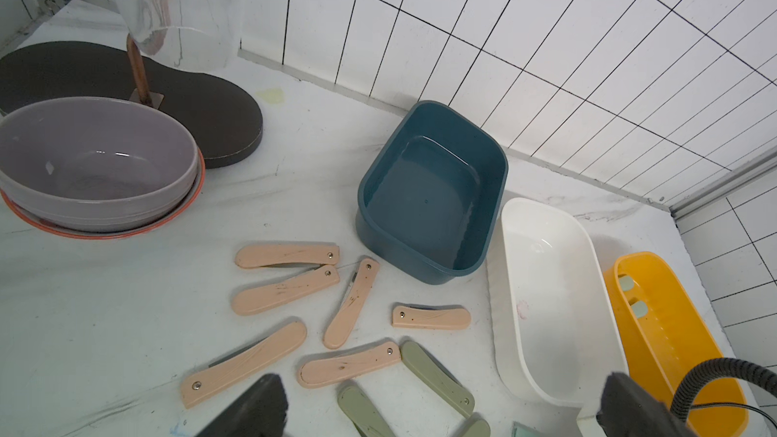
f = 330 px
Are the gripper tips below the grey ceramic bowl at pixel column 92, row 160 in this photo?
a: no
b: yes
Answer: b: yes
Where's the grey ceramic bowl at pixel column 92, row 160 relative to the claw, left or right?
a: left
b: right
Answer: a: left
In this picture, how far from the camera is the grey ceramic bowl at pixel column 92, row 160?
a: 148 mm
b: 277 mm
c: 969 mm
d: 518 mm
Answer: b: 277 mm
